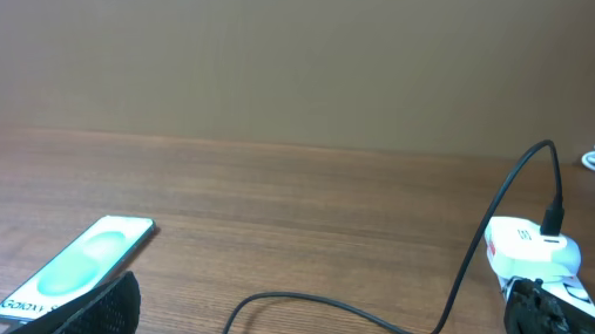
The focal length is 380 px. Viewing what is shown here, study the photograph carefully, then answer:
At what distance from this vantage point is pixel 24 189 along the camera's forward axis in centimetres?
54.0

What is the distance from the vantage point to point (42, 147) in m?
0.669

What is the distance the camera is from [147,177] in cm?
55.9

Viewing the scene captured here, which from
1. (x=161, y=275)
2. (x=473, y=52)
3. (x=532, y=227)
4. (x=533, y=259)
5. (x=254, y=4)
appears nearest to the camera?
(x=533, y=259)

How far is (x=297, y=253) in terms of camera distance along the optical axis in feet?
1.304

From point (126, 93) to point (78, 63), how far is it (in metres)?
0.093

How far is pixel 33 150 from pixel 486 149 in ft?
2.439

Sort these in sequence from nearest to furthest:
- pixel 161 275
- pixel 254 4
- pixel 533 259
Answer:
pixel 533 259 → pixel 161 275 → pixel 254 4

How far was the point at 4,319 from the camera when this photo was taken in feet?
1.083

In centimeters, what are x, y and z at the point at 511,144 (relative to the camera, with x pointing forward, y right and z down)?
(58.2, 34.1, -3.6)

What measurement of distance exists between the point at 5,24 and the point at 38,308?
0.568 meters

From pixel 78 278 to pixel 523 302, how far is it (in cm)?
38.3

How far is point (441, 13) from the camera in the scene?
0.518 metres

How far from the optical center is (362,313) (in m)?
0.324

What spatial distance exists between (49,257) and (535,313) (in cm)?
45.1

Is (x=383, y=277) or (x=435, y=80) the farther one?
(x=435, y=80)

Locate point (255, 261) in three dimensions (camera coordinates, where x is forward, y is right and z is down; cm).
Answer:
(38.9, -4.1, 9.5)

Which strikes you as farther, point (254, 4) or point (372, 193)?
point (254, 4)

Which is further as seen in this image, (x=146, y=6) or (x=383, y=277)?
(x=146, y=6)

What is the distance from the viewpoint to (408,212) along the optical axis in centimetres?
46.1

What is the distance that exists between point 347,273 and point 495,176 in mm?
306

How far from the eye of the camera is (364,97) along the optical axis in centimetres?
59.8

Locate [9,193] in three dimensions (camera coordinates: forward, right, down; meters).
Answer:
(0.528, -0.379, 0.035)
